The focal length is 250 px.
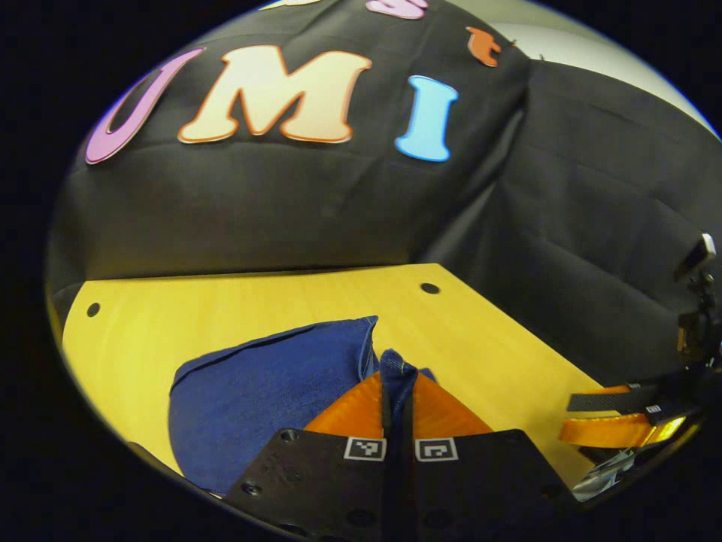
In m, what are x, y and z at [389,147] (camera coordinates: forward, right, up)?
(0.472, 0.053, 0.313)

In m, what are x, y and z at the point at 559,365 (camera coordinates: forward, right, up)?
(0.325, 0.388, -0.220)

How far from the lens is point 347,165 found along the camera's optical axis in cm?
46.0

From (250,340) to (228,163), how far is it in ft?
1.144

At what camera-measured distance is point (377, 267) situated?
2.013ft

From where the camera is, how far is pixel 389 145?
0.470 metres

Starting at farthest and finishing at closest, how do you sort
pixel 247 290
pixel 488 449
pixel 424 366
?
1. pixel 247 290
2. pixel 424 366
3. pixel 488 449

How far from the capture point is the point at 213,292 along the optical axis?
1.346ft

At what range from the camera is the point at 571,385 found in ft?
0.883

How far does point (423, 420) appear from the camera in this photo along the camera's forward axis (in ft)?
0.271

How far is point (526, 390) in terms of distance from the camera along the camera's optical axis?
0.277 metres

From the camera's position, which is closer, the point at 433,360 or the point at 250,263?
the point at 433,360

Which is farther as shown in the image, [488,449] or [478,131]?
[478,131]

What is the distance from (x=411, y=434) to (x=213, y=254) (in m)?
0.512

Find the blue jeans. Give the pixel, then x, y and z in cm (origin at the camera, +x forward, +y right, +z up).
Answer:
(259, 391), at (23.1, -12.5, -15.4)

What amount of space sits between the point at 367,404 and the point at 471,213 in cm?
75.4

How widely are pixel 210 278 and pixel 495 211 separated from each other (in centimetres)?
86.5

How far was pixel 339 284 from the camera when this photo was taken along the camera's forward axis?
51.5cm
